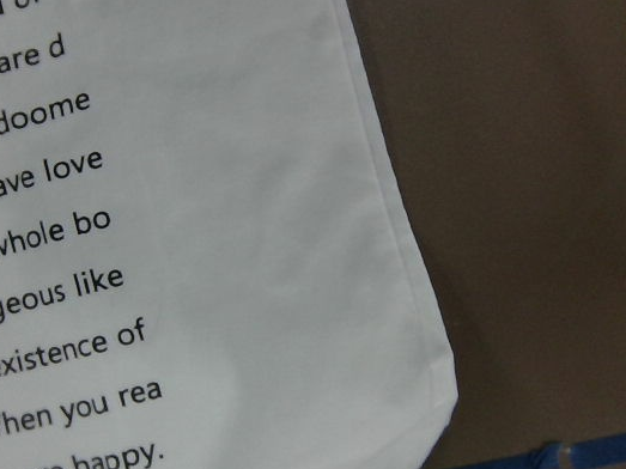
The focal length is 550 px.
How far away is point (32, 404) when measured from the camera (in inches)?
8.07

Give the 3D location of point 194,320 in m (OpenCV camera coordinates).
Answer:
(-0.044, 0.031, 0.201)

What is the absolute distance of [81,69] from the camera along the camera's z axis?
205 mm

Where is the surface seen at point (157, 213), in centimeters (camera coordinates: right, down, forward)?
(-5.8, -0.8, 20.3)

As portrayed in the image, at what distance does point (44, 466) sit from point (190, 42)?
16.8 centimetres

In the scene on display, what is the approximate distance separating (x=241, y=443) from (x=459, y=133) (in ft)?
0.447

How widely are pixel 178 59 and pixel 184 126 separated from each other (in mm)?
25

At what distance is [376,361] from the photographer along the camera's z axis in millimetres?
196

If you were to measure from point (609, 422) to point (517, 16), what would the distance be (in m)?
0.146

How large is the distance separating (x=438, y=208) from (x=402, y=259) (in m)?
0.022

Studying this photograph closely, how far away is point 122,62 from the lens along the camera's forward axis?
0.204 meters

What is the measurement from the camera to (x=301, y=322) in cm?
19.9

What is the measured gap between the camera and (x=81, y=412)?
0.669ft

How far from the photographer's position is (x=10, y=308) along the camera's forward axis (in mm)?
207

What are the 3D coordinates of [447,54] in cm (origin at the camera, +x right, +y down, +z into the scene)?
(4.7, -6.4, 19.9)

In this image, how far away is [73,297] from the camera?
0.204 m

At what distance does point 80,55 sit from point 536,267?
18.3 cm

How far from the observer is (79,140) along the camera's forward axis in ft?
0.673
